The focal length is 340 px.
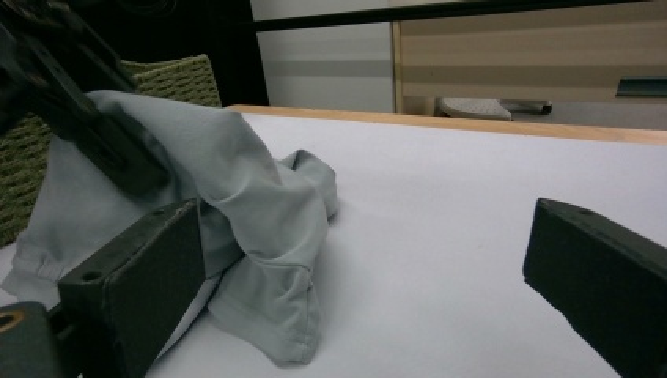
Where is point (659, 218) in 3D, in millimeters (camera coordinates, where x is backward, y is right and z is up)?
(-260, 250, -23)

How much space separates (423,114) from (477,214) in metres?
1.774

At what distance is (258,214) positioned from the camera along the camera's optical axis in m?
0.204

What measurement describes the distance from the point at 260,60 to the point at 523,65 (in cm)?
115.4

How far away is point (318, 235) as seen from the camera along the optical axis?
0.740 feet

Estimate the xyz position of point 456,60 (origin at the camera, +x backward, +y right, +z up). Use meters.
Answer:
(-1.431, 0.521, 0.538)

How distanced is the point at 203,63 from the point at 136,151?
0.360 meters

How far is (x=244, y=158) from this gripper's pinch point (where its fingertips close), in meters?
0.122

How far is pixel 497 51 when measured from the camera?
133.8 centimetres

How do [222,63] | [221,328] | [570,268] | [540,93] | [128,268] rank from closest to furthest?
[128,268] < [570,268] < [221,328] < [540,93] < [222,63]

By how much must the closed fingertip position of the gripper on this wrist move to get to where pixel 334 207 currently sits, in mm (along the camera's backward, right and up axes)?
(-203, -8, -10)

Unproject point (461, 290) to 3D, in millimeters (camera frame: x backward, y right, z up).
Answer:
(-225, 85, -67)

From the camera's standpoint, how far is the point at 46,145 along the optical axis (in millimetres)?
362

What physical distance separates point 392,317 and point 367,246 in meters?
0.070

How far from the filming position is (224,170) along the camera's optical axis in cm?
20.0

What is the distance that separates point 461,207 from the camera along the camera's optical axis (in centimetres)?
30.4

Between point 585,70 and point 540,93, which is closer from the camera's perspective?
point 585,70

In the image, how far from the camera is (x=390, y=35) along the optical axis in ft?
4.885

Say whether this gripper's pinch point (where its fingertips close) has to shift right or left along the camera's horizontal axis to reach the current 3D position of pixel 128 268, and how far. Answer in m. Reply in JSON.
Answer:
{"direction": "left", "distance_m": 0.046}

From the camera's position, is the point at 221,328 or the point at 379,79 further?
the point at 379,79

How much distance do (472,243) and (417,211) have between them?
0.058 m

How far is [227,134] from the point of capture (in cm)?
20.4

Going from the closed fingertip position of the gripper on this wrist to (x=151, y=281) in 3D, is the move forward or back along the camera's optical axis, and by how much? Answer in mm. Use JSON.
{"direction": "back", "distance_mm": 44}

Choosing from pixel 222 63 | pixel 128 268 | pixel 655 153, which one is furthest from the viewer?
pixel 222 63

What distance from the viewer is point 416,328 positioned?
0.674ft

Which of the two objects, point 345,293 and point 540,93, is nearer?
point 345,293

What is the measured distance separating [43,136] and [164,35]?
4.420 ft
